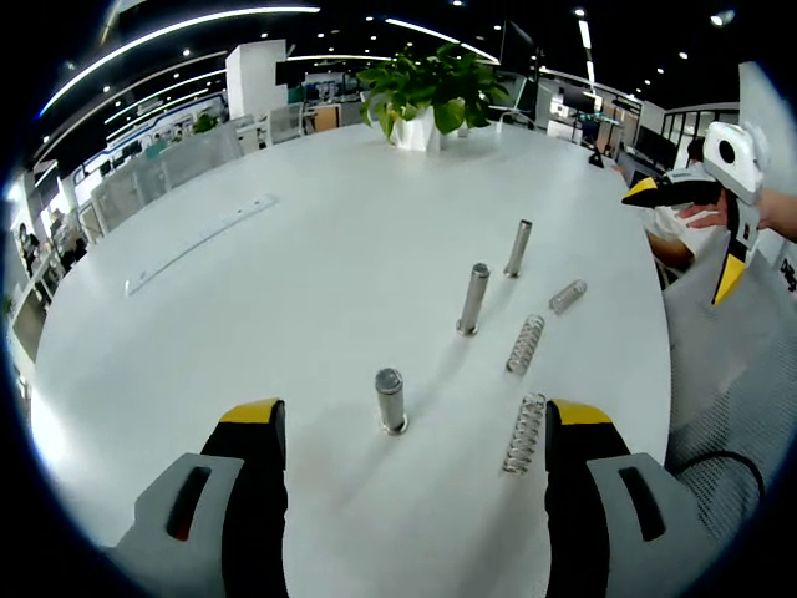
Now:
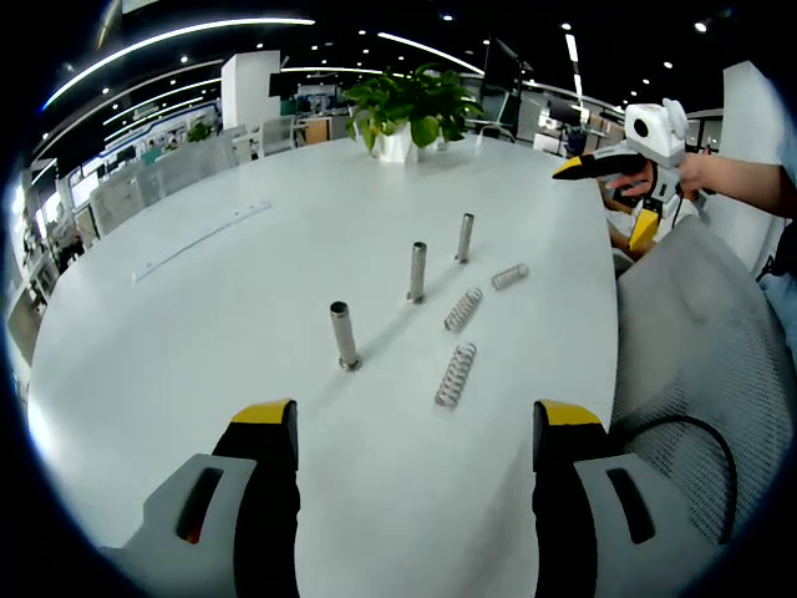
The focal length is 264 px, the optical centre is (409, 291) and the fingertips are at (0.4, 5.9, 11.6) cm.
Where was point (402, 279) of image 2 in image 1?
[445, 296]
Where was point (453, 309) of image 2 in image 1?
[515, 346]
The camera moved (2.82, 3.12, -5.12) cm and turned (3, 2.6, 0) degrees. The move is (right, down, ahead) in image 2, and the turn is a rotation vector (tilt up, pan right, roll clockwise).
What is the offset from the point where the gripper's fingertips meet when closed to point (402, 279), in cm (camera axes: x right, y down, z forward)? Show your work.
Match in image 1: (445, 296)
Lens distortion: small
Without the rotation = (445, 296) rotated by (-3, -2.6, 0) degrees = (433, 310)
Parallax in x = 433 - 402 = 31 px
Pixels from centre = 433 - 409 = 24 px
Depth = (focal length * move right - pixels from centre * move ahead) / parallax = (264 * 2.82 - 24 * (-5.12)) / 31 = (744.48 - (-122.88)) / 31 = 867.36 / 31 = 28.0 cm
Right of the camera = (x - centre x) * depth / focal length = (402 - 409) * 28.0 / 264 = -0.7 cm
Down from the camera = (y - centre y) * depth / focal length = (279 - 291) * 28.0 / 264 = -1.3 cm
From the fingertips = (right, down, depth) - fingertips = (-0.7, -1.3, 28.0) - (0.4, 5.9, 11.6) = (-1.1, -7.2, 16.4) cm
Between the fingers? no
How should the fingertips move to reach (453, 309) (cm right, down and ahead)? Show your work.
Match in image 1: (515, 346)
Lens distortion: too large to triangulate
Depth by eye: about 22.7 cm
Right of the camera = (x - centre x) * depth / focal length = (453 - 409) * 22.7 / 264 = 3.8 cm
Down from the camera = (y - centre y) * depth / focal length = (309 - 291) * 22.7 / 264 = 1.5 cm
From the fingertips = (right, down, depth) - fingertips = (3.8, 1.5, 22.7) - (0.4, 5.9, 11.6) = (3.4, -4.4, 11.1) cm
Between the fingers? no
